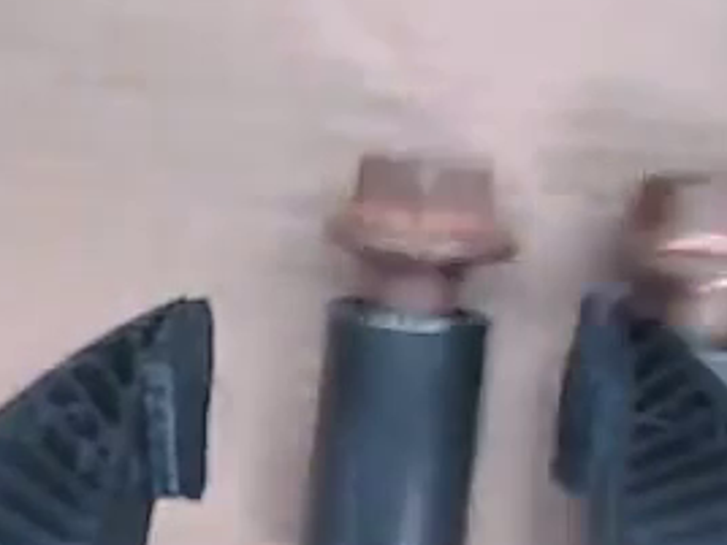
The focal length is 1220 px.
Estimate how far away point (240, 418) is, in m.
0.151
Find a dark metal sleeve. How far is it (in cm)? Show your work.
Position in the image: (402, 378)
Edges: (314, 471), (467, 488)
Apparent size = √((467 − 314)² + (488 − 471)²) = 154 px
Actual size ≈ 1.6 cm
Distance from the camera = focal length × actual size ÷ apparent size = 1220 × 1.6 ÷ 154 = 12.7 cm
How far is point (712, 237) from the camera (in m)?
0.121
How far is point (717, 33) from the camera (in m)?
0.143
